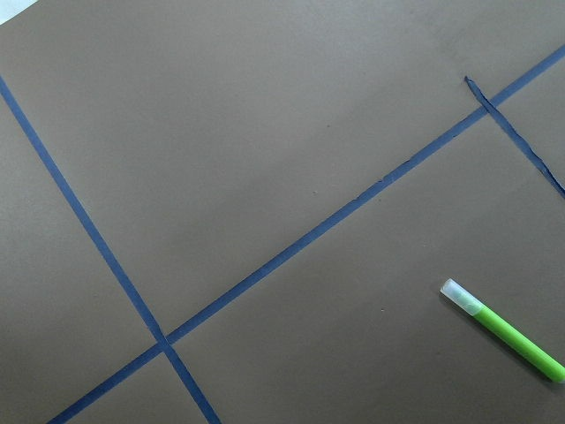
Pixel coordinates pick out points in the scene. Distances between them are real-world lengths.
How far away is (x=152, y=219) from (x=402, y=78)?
0.30 metres

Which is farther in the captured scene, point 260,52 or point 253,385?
point 260,52

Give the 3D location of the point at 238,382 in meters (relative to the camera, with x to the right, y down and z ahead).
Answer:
(-0.042, 0.158, 0.388)

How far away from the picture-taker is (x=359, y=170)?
0.41 m

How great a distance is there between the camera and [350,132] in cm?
42.2

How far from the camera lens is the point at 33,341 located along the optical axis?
404 millimetres

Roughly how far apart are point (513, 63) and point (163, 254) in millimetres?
409

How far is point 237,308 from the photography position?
399 millimetres

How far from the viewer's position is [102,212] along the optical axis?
1.386 ft

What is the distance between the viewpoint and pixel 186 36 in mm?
449

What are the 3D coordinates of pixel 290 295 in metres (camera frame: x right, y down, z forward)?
(0.007, 0.079, 0.398)

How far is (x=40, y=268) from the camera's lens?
1.365 feet

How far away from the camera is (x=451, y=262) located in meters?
0.40

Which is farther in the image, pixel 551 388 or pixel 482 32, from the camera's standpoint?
pixel 482 32

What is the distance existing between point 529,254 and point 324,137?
228mm

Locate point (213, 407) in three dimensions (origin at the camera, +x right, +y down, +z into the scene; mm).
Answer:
(-66, 181, 385)

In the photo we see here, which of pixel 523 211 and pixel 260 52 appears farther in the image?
pixel 260 52

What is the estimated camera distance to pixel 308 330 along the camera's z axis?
39.2 centimetres

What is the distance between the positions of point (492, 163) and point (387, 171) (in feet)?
0.34

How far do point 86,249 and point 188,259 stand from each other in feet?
0.35

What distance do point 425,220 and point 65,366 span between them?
1.242ft
